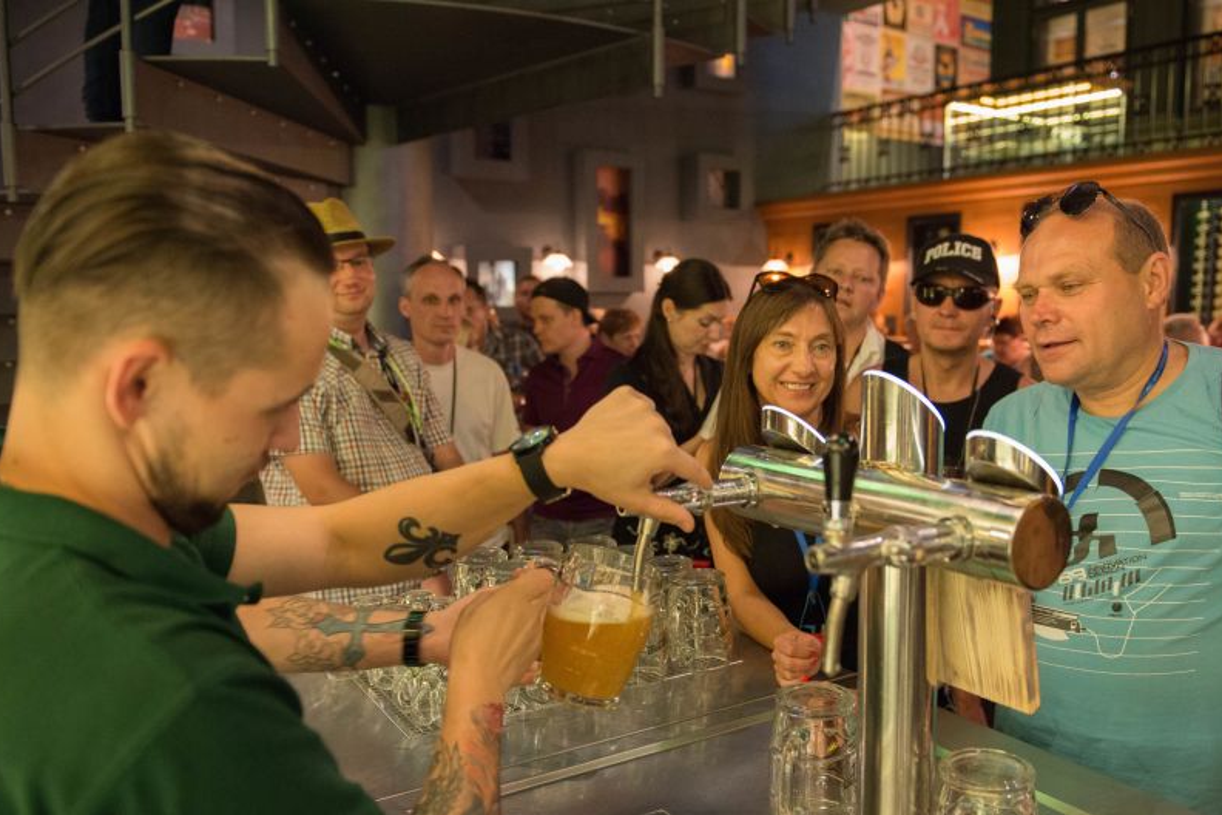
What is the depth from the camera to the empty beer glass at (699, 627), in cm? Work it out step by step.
Edge pixels: (693, 568), (701, 670)
Actual size parallel to the image plane ≈ 16.5 cm
Size in the image = √((701 − 693)² + (670 − 568)²) = 102 px
Focal length ≈ 1120 px
Distance = focal length × actual size ÷ size in the image = 1120 × 16.5 ÷ 102 = 181.2 cm
